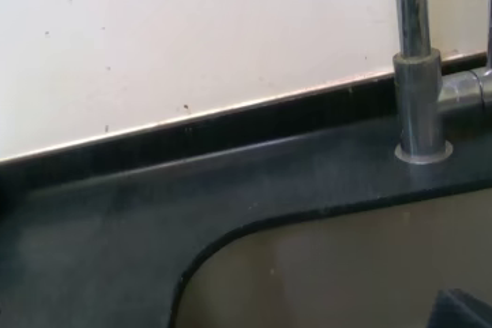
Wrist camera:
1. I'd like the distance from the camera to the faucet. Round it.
39 centimeters
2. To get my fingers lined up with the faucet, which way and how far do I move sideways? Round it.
right: 19 centimeters
